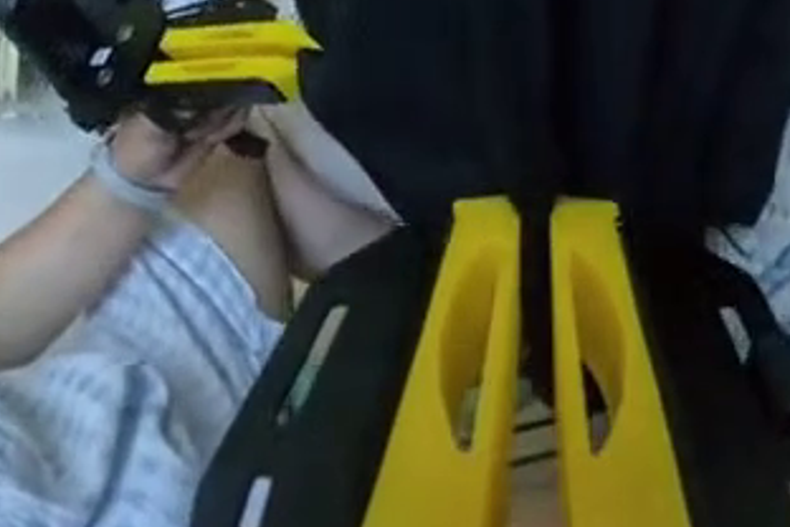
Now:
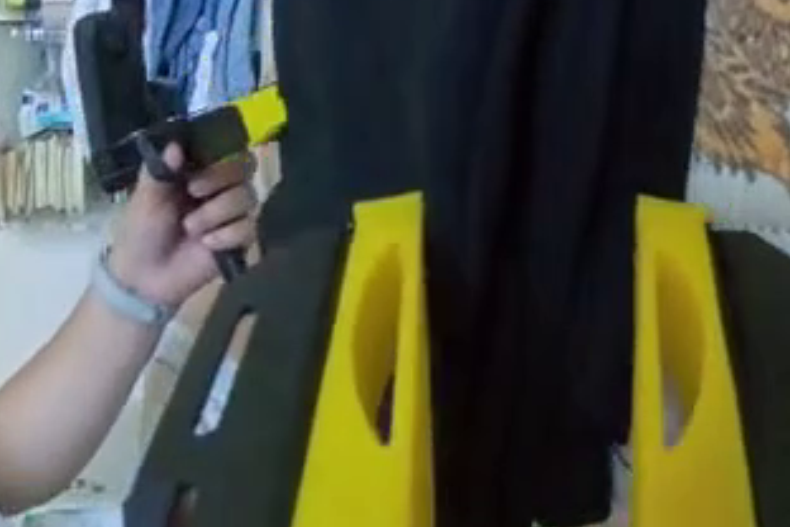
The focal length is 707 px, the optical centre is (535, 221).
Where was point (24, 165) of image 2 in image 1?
out of view
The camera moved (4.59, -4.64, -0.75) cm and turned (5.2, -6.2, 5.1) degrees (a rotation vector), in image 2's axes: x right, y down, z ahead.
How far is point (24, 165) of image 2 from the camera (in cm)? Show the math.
In image 1: out of view, so can't triangulate
Depth: about 202.8 cm
